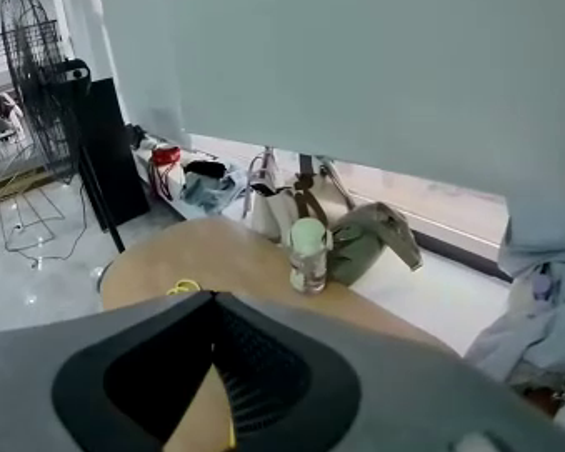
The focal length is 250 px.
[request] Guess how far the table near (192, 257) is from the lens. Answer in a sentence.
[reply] The photo places the table near (192, 257) at a depth of 71 cm.
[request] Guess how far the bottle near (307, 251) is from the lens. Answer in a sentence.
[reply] The photo places the bottle near (307, 251) at a depth of 52 cm.
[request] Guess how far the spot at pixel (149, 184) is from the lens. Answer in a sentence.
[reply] The photo places the spot at pixel (149, 184) at a depth of 176 cm.
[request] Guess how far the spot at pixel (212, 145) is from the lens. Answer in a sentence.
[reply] The photo places the spot at pixel (212, 145) at a depth of 139 cm.
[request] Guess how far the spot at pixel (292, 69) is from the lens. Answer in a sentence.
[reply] The photo places the spot at pixel (292, 69) at a depth of 69 cm.
